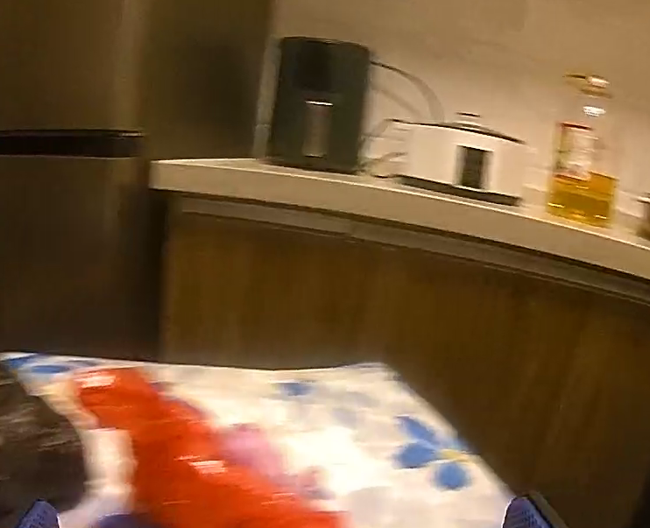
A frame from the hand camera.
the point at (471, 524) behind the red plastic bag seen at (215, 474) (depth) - 3.2 inches.
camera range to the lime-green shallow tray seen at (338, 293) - Lime-green shallow tray not found.
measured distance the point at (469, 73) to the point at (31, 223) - 41.8 inches.
